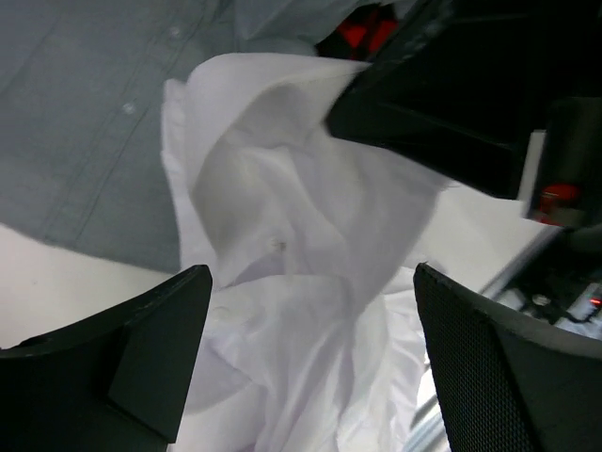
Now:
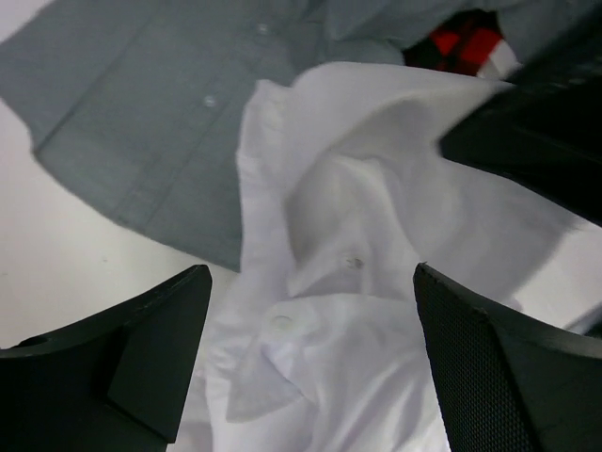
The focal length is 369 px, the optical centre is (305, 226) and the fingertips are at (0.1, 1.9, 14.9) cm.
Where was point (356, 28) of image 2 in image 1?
[266, 26]
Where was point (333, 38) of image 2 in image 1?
[245, 37]
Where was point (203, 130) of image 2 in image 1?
[125, 138]
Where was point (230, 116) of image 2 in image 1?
[151, 121]
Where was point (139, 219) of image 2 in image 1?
[68, 236]
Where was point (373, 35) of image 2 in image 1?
[283, 32]
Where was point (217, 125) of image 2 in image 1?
[139, 131]
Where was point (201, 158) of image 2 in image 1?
[127, 166]
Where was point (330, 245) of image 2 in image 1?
[253, 232]
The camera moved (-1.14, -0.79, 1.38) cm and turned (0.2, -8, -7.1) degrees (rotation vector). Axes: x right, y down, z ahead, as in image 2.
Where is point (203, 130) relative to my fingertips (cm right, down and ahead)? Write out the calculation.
In image 1: (125, 138)
Lens distortion: small
Corrected for the turn = (125, 138) rotated by (-0.2, 8, 7.1) degrees = (196, 127)
Shift in x = 196 − 203 = -7 px, too small to triangulate
Depth ≈ 35.5 cm
Right of the camera = (x − centre x) × depth / focal length = (203 − 305) × 35.5 / 369 = -9.8 cm
Down from the camera = (y − centre y) × depth / focal length = (130 − 226) × 35.5 / 369 = -9.2 cm
Offset = (right, down, depth) − fingertips = (-9.8, -9.2, 35.5) − (0.1, 1.9, 14.9) = (-9.9, -11.1, 20.6) cm
Between the fingers? no
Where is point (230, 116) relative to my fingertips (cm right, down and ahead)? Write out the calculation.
In image 1: (151, 121)
Lens distortion: small
Corrected for the turn = (151, 121) rotated by (-0.2, 8, 7.1) degrees = (222, 113)
Shift in x = 222 − 230 = -8 px, too small to triangulate
Depth ≈ 35.7 cm
Right of the camera = (x − centre x) × depth / focal length = (230 − 305) × 35.7 / 369 = -7.3 cm
Down from the camera = (y − centre y) × depth / focal length = (116 − 226) × 35.7 / 369 = -10.6 cm
Offset = (right, down, depth) − fingertips = (-7.3, -10.6, 35.7) − (0.1, 1.9, 14.9) = (-7.4, -12.5, 20.8) cm
Between the fingers? no
